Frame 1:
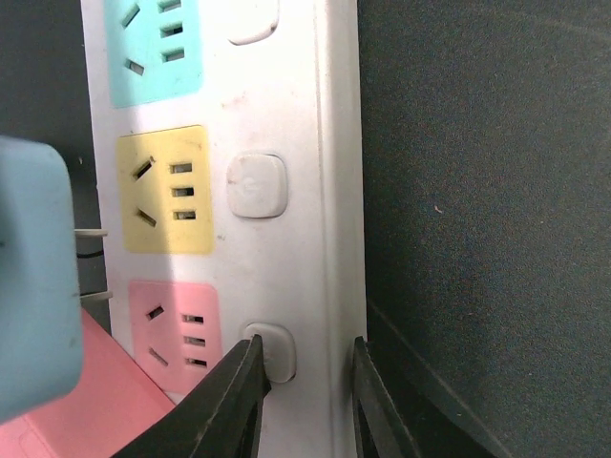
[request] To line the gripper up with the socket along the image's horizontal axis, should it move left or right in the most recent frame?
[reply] left
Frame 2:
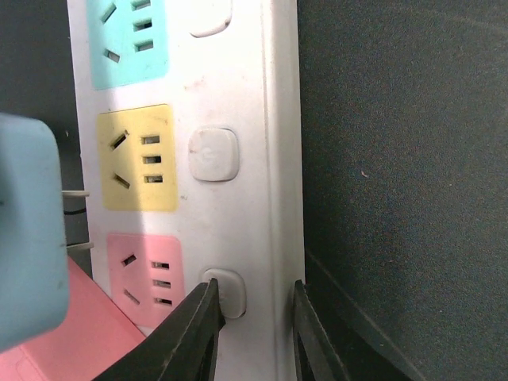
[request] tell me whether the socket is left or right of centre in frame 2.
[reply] left
